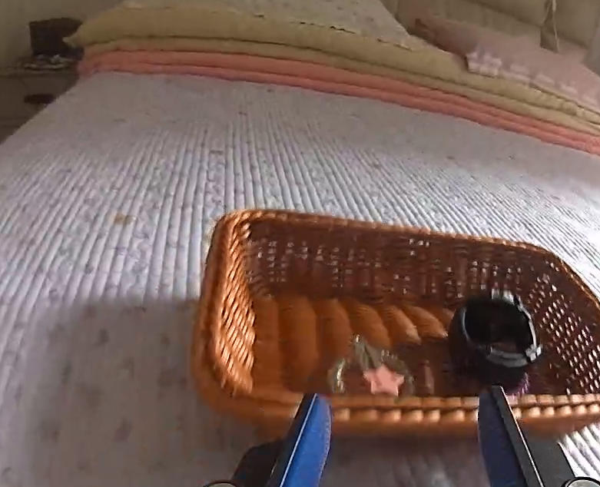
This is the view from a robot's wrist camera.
Is the quilt located at [22, 332] further away from the camera than the spot at [40, 62]? No.
Quick one: the star hair clip located at [381, 380] nearer the lens than the spot at [359, 177]? Yes.
Is the spot at [260, 300] further away from the camera than the spot at [286, 366]? Yes.
how far is the quilt located at [22, 332] from the spot at [40, 62] in real life 59.6 inches.
Distance from camera: which is greater, the spot at [467, 241] or the spot at [544, 465]? The spot at [467, 241].
